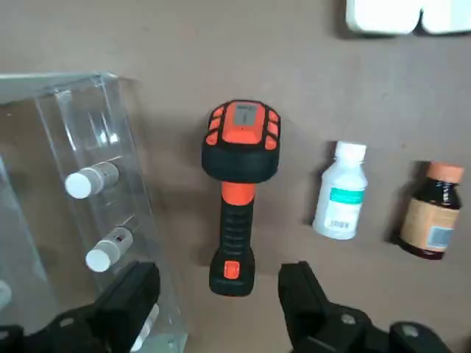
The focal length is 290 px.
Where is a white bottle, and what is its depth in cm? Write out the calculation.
Location: (342, 195)
Opposite edges: (333, 237), (352, 143)
Apparent size = sqrt((352 - 333)^2 + (237 - 143)^2) = 96 px
Physical size: about 9.9 cm
Distance from the camera = focal length * physical size / apparent size = 290 * 9.9 / 96 = 29.9 cm
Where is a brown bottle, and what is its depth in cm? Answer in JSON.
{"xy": [433, 216], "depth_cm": 28.6}
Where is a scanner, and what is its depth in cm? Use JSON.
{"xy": [240, 140], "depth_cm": 24.1}
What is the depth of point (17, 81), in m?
0.26
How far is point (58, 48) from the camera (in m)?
0.31
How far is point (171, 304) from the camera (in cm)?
37.8
